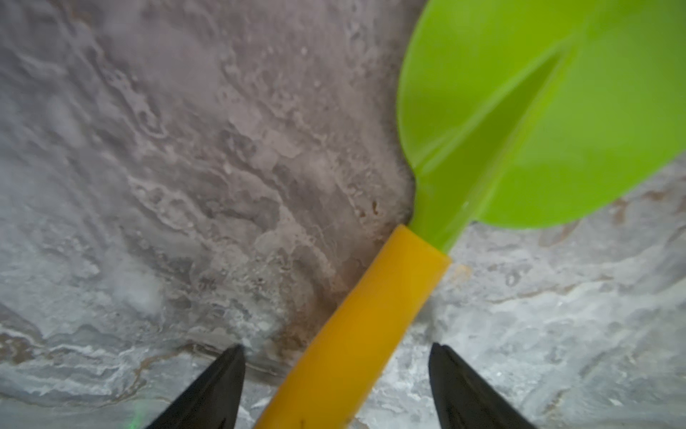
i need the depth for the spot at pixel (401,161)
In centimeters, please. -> 6.3
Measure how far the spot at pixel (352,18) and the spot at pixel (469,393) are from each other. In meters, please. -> 0.092
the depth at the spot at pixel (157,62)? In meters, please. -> 0.051
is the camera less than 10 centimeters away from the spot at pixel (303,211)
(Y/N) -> Y
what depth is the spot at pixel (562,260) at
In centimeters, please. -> 8.2
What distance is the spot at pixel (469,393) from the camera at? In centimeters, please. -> 6.7
